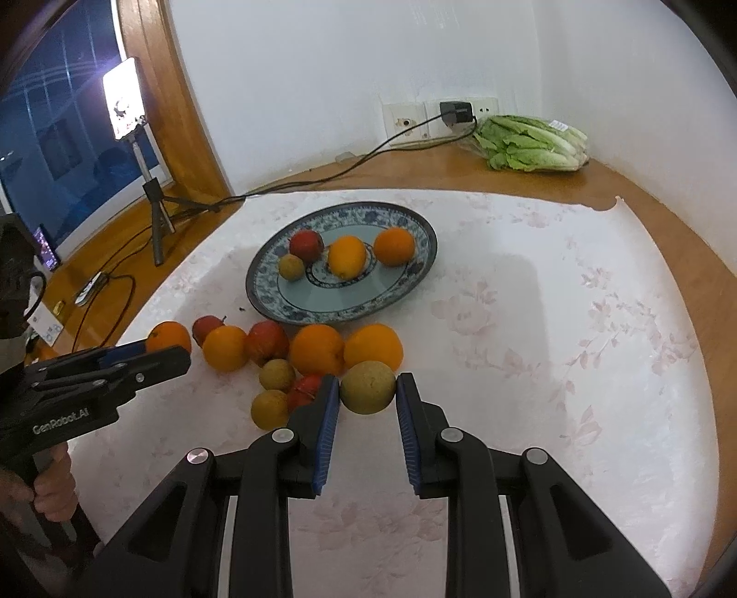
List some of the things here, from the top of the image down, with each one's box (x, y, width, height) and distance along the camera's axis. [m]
white wall socket: [425, 97, 74, 42]; 0.463 m
black power plug: [439, 101, 35, 26]; 0.406 m
white wall socket: [382, 103, 48, 43]; 0.461 m
blue patterned plate: [246, 202, 191, 123]; 0.231 m
red apple: [289, 230, 35, 34]; 0.247 m
red apple: [192, 315, 32, 33]; 0.201 m
red apple: [248, 320, 41, 47]; 0.180 m
red apple: [292, 374, 30, 26]; 0.151 m
red apple: [287, 389, 27, 26]; 0.148 m

